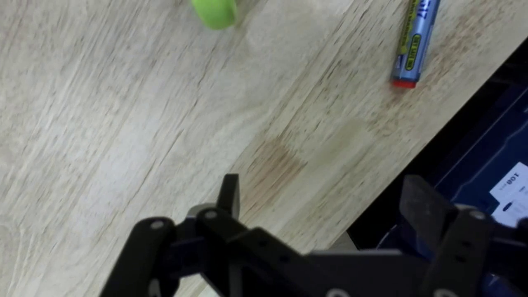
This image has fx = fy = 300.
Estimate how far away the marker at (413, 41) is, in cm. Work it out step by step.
Physical span ~ 2.0 cm
Edge pixels: (399, 38), (427, 45)
Span in the image = sqrt((427 - 399)**2 + (45 - 38)**2) = 29 px
Depth = focal length * physical span / span in the image = 300 * 2.0 / 29 = 20.7 cm
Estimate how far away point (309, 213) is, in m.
0.28
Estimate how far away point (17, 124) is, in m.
0.25
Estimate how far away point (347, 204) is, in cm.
27.5
